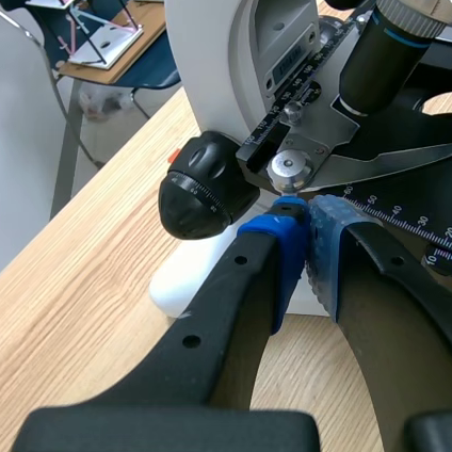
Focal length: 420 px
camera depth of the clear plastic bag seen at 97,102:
168 cm
